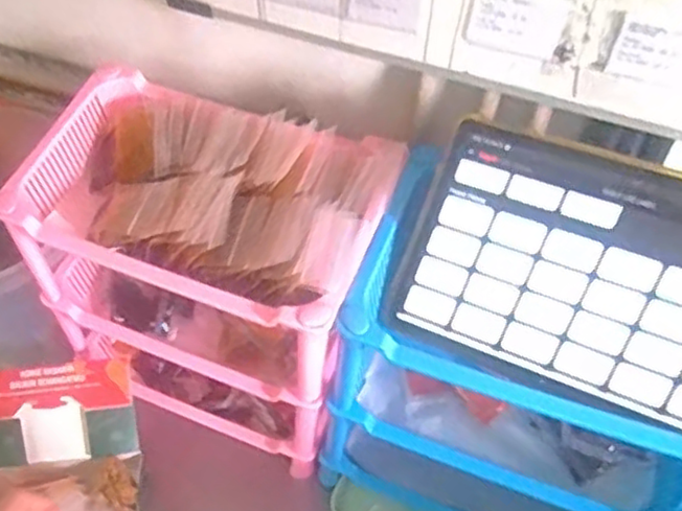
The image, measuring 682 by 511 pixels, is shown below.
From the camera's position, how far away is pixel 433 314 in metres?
0.56

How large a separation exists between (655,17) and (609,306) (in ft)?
0.63

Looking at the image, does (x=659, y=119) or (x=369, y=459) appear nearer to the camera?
(x=659, y=119)

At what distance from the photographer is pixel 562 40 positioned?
1.789ft

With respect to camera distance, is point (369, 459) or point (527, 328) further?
point (369, 459)

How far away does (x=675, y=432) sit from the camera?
20.07 inches

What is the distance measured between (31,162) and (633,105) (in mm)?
481

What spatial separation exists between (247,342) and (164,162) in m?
0.20

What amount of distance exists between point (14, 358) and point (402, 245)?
20.30 inches

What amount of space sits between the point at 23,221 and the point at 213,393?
1.096 ft

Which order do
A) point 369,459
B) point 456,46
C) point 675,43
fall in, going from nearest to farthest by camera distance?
1. point 675,43
2. point 456,46
3. point 369,459

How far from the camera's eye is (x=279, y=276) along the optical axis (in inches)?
20.83

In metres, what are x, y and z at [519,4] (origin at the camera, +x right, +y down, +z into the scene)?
(0.119, -0.171, 0.541)

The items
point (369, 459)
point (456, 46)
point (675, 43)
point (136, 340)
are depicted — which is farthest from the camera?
point (369, 459)

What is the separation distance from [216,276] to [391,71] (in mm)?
247

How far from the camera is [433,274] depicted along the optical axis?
1.853ft

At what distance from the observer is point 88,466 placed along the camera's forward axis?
715 mm

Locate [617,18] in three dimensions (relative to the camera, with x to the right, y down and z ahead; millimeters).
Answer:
(178, -153, 523)

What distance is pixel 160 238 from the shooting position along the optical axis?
0.56m

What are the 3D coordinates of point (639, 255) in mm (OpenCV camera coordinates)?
(203, 4, 528)

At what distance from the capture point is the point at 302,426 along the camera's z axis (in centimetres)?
72.6

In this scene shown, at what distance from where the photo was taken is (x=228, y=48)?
0.69m

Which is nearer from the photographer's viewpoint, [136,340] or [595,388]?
[595,388]
